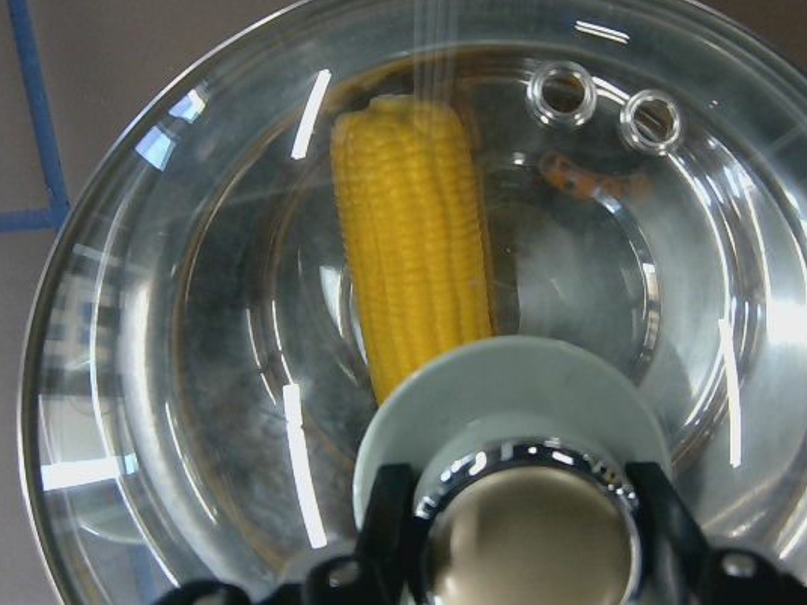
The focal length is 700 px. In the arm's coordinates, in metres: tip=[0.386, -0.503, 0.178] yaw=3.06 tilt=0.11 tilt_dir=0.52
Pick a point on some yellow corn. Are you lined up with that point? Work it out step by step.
Yellow corn: at (404, 172)
Going straight down, the gripper lands at: (517, 501)
Error right in the picture ≈ -0.038 m
Error up in the picture ≈ 0.071 m
Picture right, in the arm's axes = (cos(yaw), sin(yaw)) = (cos(3.06), sin(3.06)) = (-0.997, 0.082)
Picture up, in the arm's axes = (-sin(yaw), cos(yaw)) = (-0.082, -0.997)
Move = error right × picture right + error up × picture up = -0.038 × (-0.997, 0.082) + 0.071 × (-0.082, -0.997) = (0.032, -0.074) m
Target = tip + move = (0.386, -0.503) + (0.032, -0.074) = (0.418, -0.577) m
Distance to move = √(0.032² + (-0.074)²) = 0.081 m
Lined up (within 0.02 m)? 0.081 ≥ 0.02, so no
